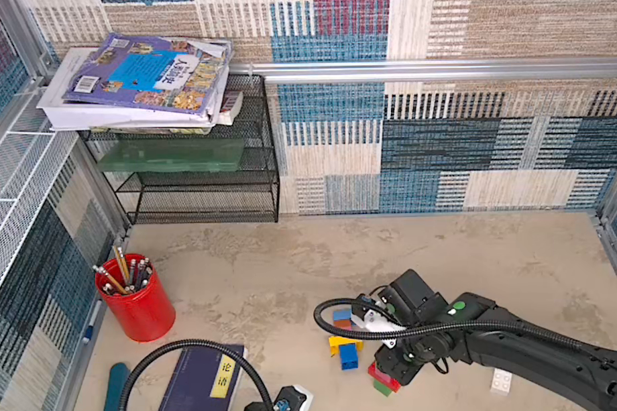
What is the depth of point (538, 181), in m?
1.212
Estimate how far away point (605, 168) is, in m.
1.182
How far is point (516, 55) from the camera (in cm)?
96.6
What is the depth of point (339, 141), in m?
1.117
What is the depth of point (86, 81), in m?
0.814
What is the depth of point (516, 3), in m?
0.884
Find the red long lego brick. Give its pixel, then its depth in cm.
(396, 386), 92.4 cm
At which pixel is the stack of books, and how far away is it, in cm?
(125, 85), 80.6 cm
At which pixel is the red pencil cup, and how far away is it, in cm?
(128, 283), 97.0 cm
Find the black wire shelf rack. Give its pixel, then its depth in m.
(226, 174), 1.175 m
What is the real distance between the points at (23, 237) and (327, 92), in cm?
60.2
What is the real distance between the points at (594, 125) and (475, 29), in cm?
36.3
